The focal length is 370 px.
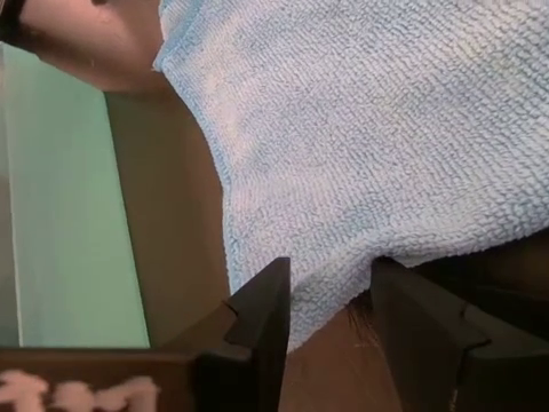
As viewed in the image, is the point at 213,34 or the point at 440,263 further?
the point at 213,34

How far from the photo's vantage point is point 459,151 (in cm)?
10.7

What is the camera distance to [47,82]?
260mm

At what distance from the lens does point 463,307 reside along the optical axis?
7.0 cm

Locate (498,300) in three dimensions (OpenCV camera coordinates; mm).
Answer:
(64, 27, 103)

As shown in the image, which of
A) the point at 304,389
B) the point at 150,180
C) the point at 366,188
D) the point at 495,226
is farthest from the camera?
the point at 150,180

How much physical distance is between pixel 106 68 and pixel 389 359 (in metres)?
0.307

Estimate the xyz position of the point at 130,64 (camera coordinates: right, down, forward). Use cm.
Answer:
(-10.4, -10.3, 27.6)

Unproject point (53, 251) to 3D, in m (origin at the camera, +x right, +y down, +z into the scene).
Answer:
(-0.121, 0.025, 0.209)

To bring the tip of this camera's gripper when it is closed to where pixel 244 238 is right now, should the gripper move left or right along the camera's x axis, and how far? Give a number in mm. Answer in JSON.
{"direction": "left", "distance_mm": 29}

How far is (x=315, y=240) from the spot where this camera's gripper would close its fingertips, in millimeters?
23

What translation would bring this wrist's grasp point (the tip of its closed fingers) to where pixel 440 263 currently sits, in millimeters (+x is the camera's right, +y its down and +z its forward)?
(37, -1, 6)

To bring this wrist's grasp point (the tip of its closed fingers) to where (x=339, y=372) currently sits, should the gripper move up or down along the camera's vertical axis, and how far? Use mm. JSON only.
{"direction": "down", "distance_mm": 43}

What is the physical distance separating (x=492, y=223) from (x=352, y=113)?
0.201ft

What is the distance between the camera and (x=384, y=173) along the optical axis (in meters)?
0.121

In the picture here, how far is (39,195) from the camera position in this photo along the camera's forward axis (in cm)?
21.7

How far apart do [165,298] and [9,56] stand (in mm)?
187

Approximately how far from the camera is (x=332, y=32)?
0.470 feet

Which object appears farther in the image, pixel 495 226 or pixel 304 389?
pixel 304 389

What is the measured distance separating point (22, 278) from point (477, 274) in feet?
0.673

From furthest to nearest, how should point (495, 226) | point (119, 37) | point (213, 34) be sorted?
point (119, 37) > point (213, 34) > point (495, 226)

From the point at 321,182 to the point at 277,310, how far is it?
2.73 inches

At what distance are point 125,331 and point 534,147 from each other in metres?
0.218

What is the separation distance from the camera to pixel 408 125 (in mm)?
119

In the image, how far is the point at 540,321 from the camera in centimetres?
9.5

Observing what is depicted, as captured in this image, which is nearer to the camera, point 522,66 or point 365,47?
point 522,66

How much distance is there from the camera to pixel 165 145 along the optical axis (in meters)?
0.234
